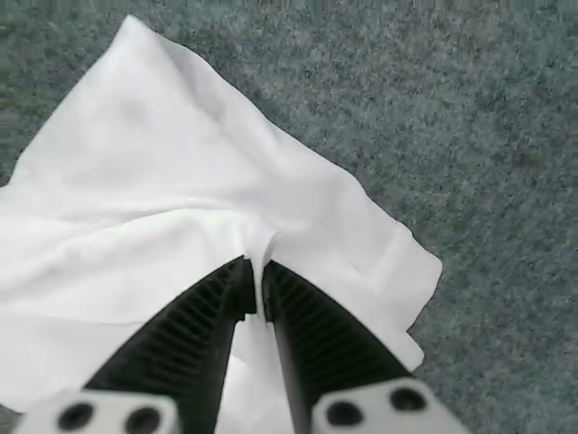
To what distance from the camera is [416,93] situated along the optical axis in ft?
0.612

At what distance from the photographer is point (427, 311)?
0.675 feet

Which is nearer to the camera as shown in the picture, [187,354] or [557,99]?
[187,354]

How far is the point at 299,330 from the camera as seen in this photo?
10.0 cm

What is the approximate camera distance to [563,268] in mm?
210

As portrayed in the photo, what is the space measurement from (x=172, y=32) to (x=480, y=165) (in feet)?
0.495

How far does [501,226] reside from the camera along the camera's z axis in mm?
202

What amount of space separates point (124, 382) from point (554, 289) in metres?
0.215

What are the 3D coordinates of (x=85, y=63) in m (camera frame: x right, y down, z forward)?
(-0.082, -0.061, 0.171)

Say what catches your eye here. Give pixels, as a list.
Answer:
- white shirt (163, 173)

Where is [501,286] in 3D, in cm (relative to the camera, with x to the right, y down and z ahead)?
(11.0, 3.7, 20.8)

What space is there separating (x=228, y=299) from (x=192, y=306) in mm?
10

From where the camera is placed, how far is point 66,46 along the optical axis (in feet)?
0.557

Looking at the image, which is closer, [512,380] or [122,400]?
[122,400]

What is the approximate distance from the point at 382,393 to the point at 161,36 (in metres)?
0.154

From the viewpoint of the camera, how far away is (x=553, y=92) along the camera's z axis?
193 mm

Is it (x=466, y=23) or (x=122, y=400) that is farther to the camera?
(x=466, y=23)

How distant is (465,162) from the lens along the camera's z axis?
0.637 feet
